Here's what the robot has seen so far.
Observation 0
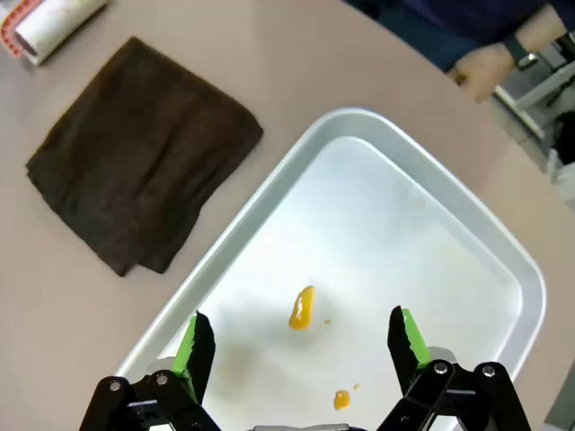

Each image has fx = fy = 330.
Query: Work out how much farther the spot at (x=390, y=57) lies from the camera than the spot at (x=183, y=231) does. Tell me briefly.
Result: My estimate is 60 mm.
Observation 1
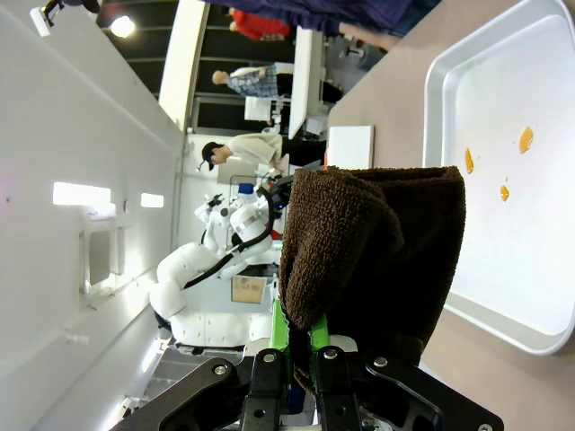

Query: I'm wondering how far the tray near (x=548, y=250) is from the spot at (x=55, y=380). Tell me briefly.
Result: approx 2934 mm
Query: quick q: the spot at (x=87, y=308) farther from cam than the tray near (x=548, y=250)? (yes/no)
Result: Yes
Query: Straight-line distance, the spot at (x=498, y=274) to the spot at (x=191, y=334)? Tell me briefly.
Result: They're about 843 mm apart.
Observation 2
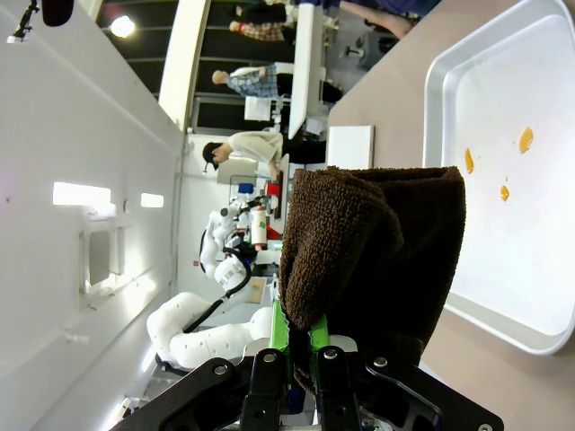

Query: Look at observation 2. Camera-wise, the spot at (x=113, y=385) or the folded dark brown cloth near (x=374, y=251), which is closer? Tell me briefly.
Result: The folded dark brown cloth near (x=374, y=251), it seems.
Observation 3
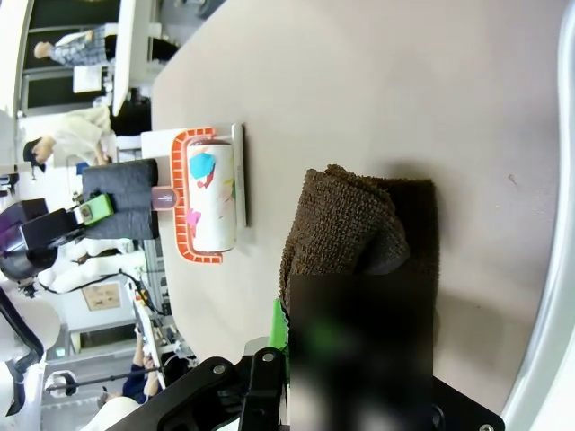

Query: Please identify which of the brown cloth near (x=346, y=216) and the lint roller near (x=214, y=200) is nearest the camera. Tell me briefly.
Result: That's the brown cloth.
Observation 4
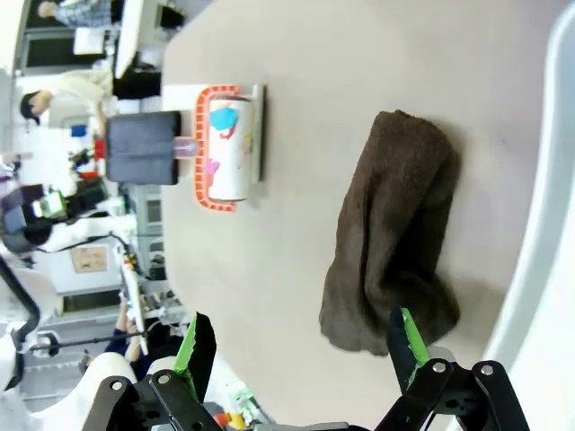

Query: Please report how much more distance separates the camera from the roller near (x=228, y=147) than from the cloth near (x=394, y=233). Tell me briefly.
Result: 164 mm farther.
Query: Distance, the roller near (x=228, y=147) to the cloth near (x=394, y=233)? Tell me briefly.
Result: Best guess: 215 mm.
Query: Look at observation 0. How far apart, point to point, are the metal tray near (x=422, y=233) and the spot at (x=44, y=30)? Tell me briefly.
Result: Roughly 415 mm in a straight line.
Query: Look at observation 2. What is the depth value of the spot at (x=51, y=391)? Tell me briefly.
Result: The depth is 1820 mm.
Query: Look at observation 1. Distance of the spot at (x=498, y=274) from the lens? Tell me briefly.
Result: 326 mm from the camera.
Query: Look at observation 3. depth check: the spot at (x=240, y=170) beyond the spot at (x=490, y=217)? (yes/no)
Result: Yes
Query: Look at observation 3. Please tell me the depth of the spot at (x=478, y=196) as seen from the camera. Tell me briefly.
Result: That's 141 mm.
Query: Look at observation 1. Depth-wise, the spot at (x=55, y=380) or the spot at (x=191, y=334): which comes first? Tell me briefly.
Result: The spot at (x=191, y=334) is closest.
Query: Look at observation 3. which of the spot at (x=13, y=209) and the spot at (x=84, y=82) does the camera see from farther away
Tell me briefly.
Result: The spot at (x=84, y=82) is the farther one.
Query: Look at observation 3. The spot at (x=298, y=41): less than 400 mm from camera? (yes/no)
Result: Yes
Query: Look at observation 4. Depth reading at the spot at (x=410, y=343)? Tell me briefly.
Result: That's 105 mm.
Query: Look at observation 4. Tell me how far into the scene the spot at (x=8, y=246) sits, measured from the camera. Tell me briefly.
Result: Roughly 357 mm.
